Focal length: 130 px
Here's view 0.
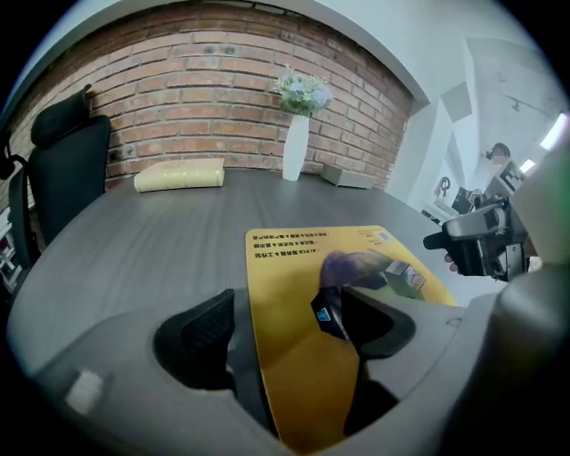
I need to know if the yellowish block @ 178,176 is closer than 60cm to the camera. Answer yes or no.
Yes.
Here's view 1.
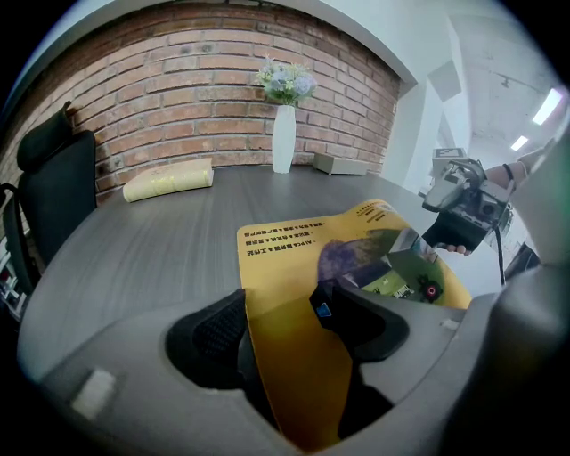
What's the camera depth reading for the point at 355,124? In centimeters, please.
56.4cm.
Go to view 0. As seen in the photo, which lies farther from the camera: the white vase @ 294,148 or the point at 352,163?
The point at 352,163.
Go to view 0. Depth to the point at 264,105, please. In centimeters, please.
38.9cm.
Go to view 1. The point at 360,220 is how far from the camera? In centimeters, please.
22.2cm.
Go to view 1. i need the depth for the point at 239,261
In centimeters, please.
13.4cm.
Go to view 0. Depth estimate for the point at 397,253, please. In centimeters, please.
19.8cm.
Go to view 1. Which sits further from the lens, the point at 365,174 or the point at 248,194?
The point at 365,174.
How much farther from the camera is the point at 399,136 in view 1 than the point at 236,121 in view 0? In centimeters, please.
23.6cm.
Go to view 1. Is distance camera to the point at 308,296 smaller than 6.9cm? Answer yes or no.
No.
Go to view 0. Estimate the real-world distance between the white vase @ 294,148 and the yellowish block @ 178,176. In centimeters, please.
33.9cm.
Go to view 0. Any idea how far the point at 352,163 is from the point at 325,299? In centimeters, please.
74.5cm.
